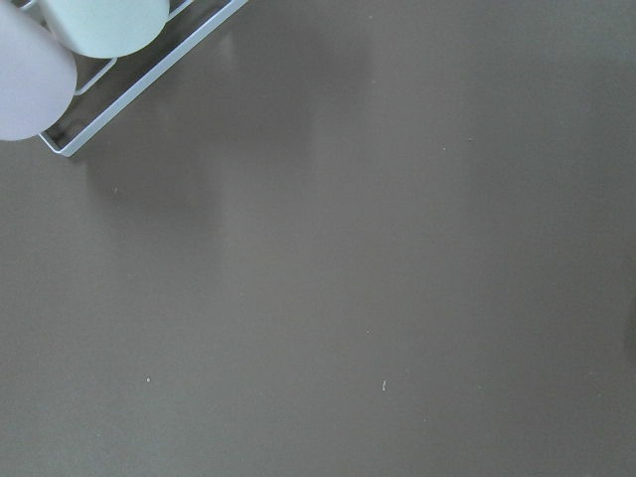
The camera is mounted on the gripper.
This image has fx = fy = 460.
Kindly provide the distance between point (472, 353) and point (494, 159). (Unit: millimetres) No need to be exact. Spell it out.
One hundred fifty-five millimetres.
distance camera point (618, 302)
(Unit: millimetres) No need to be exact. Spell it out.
Three hundred sixty-eight millimetres.
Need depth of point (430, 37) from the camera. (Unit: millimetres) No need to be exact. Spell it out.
Three hundred seventy-two millimetres.
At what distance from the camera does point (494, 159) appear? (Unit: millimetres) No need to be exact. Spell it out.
Three hundred seventy millimetres.
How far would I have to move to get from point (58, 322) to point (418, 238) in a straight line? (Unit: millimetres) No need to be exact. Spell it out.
Two hundred ninety-four millimetres.
